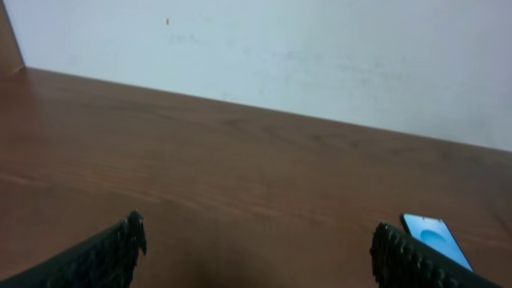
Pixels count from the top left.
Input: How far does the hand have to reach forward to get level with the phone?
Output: 239 mm
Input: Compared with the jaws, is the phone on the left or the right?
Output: right
